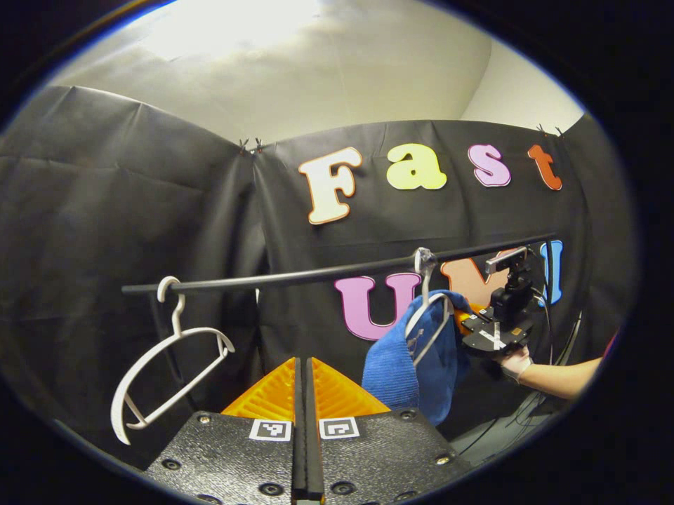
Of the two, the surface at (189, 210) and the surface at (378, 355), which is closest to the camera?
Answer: The surface at (378, 355).
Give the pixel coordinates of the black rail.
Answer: (335, 272)
